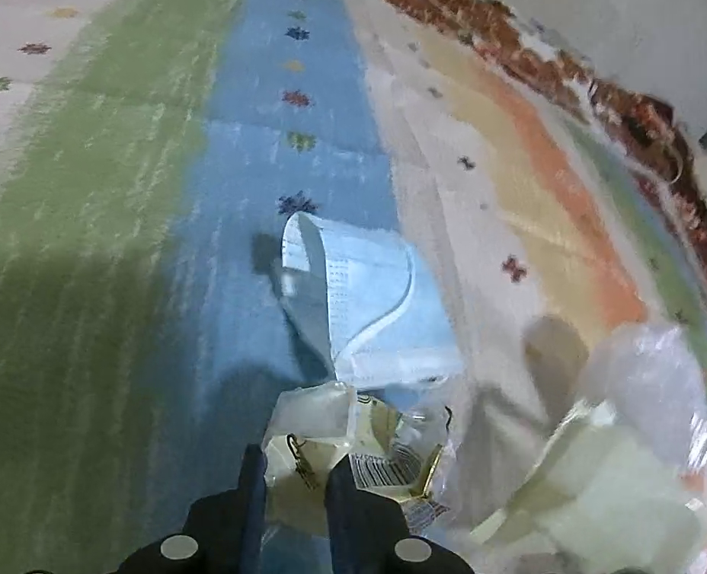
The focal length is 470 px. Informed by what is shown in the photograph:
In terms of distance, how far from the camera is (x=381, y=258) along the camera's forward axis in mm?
203

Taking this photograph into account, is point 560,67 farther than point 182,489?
Yes

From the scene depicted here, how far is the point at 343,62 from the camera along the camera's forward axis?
38.1cm

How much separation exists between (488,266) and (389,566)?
234 millimetres

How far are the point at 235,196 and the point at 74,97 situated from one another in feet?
0.391

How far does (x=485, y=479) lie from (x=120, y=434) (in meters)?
0.151

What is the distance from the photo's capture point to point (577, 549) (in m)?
0.137

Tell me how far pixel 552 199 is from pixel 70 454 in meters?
0.437

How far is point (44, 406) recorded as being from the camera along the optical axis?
12.3cm

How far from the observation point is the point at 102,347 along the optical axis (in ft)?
0.478

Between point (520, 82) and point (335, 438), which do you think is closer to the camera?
point (335, 438)

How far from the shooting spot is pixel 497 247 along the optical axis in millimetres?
305

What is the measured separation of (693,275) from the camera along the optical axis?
0.619 meters

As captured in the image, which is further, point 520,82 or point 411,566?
point 520,82

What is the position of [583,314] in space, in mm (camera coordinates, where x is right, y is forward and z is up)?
(171, 318, -16)

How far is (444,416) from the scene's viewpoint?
165 mm

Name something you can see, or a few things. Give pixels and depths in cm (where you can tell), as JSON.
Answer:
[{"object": "small yellowish wrapper", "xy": [356, 448]}, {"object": "blue face mask", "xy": [364, 303], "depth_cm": 18.7}]

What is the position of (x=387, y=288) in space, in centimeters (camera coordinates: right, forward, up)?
(1.4, 19.8, 0.0)
